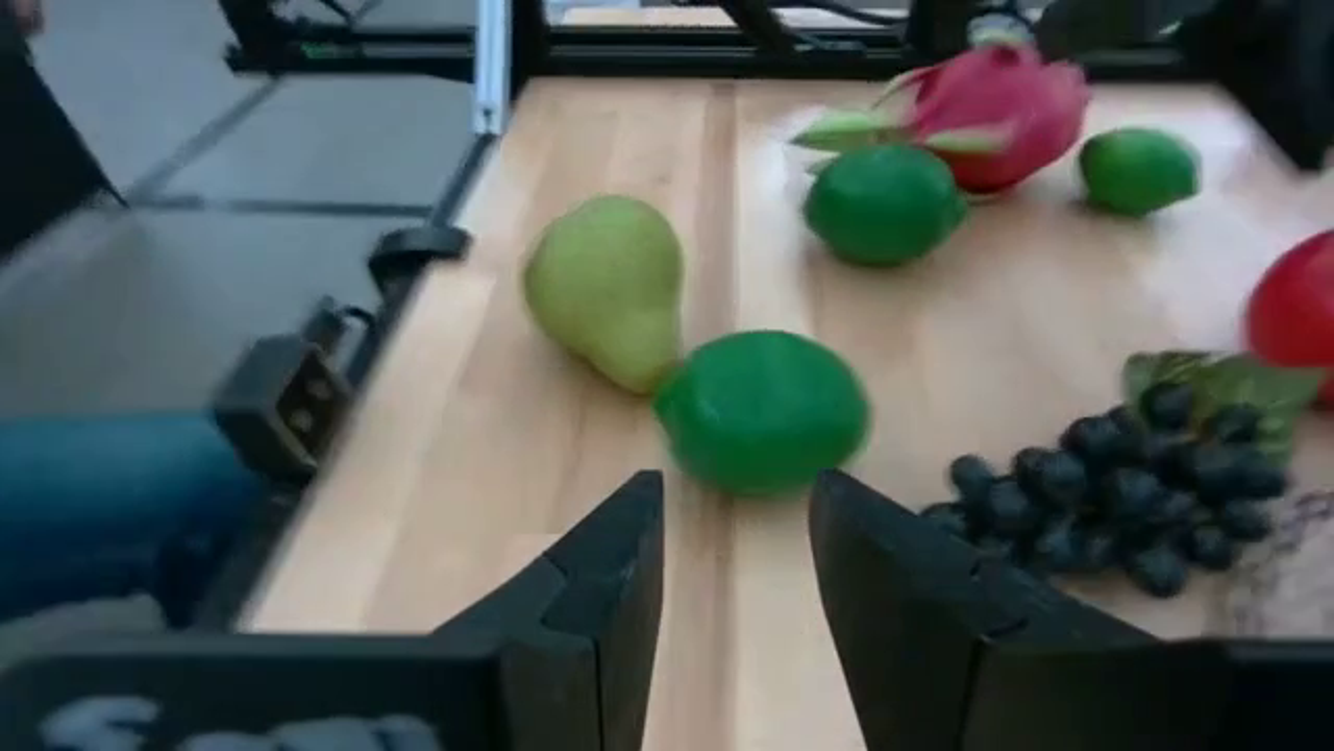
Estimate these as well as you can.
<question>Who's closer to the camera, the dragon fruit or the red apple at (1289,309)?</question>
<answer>The red apple.</answer>
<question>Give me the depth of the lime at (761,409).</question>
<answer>250 mm.</answer>
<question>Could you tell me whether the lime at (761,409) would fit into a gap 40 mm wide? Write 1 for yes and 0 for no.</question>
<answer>0</answer>
